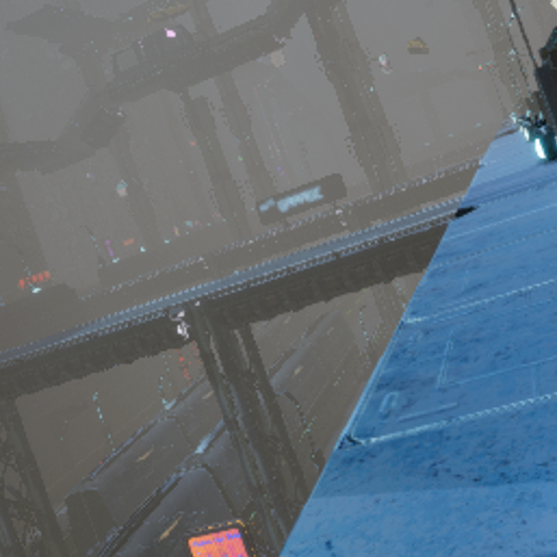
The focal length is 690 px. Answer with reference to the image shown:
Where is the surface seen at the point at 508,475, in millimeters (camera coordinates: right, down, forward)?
(501, 411, 1544)

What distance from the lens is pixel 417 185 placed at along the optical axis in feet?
181

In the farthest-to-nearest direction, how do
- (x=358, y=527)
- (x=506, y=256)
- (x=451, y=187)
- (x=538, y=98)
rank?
(x=451, y=187) → (x=538, y=98) → (x=506, y=256) → (x=358, y=527)

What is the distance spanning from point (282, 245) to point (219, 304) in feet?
103

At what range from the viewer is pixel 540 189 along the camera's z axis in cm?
586

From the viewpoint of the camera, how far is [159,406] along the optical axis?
227 ft

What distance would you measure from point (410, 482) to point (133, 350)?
3078cm

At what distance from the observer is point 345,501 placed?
174cm

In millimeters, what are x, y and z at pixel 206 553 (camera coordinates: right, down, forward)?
(-2792, 11114, 31367)

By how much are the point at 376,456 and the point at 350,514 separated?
0.27m

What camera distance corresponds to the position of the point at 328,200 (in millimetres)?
55317

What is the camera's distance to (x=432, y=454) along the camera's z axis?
179cm

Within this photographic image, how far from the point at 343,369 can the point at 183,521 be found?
69.1 feet

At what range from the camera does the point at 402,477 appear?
1735mm

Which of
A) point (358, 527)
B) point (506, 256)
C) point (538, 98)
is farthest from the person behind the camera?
point (538, 98)

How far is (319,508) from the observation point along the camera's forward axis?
1.76 metres

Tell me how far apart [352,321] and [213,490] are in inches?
1872

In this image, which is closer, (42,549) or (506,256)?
(506,256)

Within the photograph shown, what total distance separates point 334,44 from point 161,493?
153ft

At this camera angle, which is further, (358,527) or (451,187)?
(451,187)

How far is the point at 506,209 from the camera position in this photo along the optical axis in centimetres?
548

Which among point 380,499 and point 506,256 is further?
point 506,256

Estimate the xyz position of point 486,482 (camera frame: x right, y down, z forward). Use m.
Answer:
(0.46, 0.43, 1.56)
